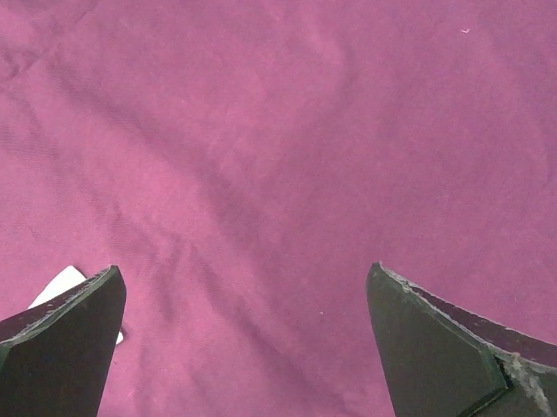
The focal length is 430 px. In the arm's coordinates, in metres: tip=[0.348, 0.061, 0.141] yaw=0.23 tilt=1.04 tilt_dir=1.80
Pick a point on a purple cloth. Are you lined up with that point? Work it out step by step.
Purple cloth: at (240, 141)
Going straight down, the gripper lands at: (246, 285)
Gap right in the image ≈ -0.004 m
Gap up in the image ≈ 0.094 m
Image right, in the arm's axes = (cos(yaw), sin(yaw)) = (cos(0.23), sin(0.23)) = (0.974, 0.228)
Image up, in the arm's axes = (-sin(yaw), cos(yaw)) = (-0.228, 0.974)
Move = gap right × image right + gap up × image up = -0.004 × (0.974, 0.228) + 0.094 × (-0.228, 0.974) = (-0.025, 0.091) m
New position = tip + move = (0.348, 0.061) + (-0.025, 0.091) = (0.323, 0.152) m
Distance to move = √((-0.025)² + 0.091²) = 0.094 m
Lined up (within 0.02 m)? 0.094 ≥ 0.02, so no
